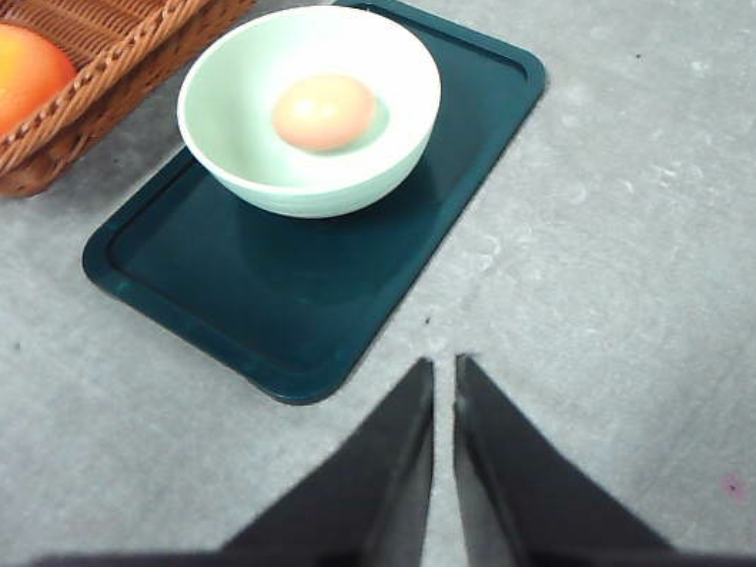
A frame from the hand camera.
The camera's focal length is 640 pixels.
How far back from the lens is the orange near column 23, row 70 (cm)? 34.3 cm
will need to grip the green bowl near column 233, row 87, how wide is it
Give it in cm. 13.1 cm
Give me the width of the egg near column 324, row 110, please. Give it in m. 0.059 m
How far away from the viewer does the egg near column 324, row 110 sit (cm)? 36.7 cm
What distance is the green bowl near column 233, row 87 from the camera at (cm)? 36.3 cm
